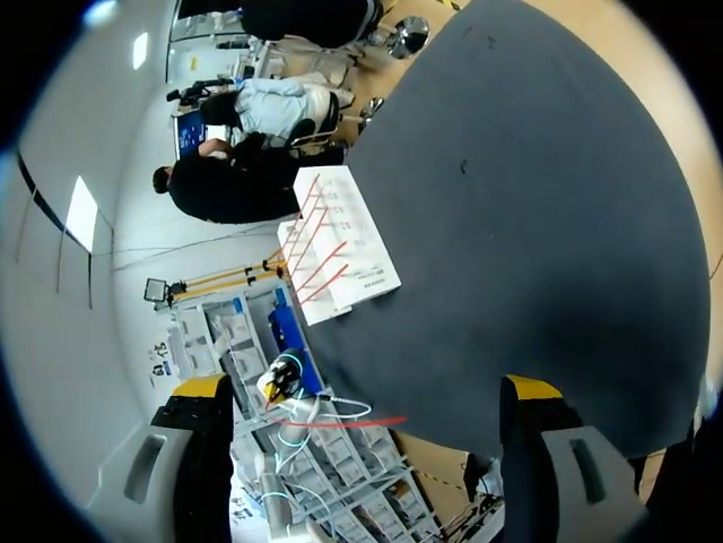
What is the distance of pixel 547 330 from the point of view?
0.225 meters

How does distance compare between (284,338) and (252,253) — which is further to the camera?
(252,253)

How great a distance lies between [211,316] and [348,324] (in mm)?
2146

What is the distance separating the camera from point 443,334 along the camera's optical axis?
0.378 meters

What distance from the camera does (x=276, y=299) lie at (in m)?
2.221

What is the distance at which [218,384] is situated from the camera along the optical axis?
72mm

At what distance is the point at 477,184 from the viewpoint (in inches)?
10.35

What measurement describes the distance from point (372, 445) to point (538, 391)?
2.663 meters

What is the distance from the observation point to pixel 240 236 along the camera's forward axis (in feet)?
8.269

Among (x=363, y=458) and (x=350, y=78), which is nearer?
(x=350, y=78)

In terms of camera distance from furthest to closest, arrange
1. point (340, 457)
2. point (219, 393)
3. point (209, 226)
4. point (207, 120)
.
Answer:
point (209, 226)
point (340, 457)
point (207, 120)
point (219, 393)

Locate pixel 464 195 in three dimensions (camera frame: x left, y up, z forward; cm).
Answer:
(-12.9, 10.7, 28.2)

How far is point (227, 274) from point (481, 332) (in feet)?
7.901

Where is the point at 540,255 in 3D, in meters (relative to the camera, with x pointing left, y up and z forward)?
(-0.198, 0.024, 0.218)

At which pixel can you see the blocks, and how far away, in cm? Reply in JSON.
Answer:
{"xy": [333, 243], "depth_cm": 39.7}

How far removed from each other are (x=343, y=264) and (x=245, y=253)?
252.7cm

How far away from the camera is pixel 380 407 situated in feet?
2.118

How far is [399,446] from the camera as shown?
7.446ft
